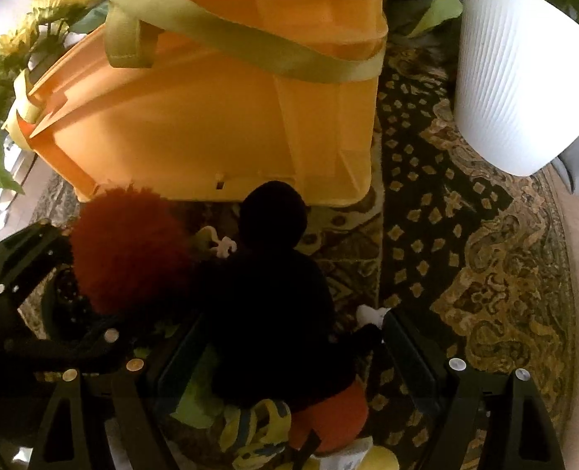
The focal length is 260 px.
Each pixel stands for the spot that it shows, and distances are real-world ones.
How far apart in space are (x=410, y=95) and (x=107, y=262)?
281mm

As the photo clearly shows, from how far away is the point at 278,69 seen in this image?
76 mm

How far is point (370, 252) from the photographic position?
6.02 inches

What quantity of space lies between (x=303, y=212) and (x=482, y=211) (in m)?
0.139

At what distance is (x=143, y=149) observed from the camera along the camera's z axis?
15.2 cm

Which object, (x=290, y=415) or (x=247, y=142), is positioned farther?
(x=247, y=142)

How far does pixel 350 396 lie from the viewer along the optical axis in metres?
0.093

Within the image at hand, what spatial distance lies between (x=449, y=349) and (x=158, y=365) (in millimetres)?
148

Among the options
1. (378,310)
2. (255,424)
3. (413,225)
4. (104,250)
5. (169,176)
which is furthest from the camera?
(169,176)

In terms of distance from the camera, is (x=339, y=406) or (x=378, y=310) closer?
(x=339, y=406)

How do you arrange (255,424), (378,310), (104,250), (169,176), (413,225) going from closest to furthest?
(255,424) → (104,250) → (378,310) → (413,225) → (169,176)

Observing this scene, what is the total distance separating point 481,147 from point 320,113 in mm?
161

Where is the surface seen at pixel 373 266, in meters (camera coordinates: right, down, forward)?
(0.051, 0.019, 0.149)

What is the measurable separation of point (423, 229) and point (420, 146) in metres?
0.077

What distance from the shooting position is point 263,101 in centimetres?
10.9

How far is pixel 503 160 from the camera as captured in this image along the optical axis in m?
0.154

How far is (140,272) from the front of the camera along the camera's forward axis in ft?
0.356

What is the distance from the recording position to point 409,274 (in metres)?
0.143

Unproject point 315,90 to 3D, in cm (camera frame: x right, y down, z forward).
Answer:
(1.1, -6.1, 9.6)

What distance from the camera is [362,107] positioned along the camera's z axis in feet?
0.394

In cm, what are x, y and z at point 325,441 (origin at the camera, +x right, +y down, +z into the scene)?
(1.4, 8.4, 7.9)

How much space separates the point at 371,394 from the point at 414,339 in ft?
0.207

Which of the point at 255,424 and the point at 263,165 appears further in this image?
the point at 263,165
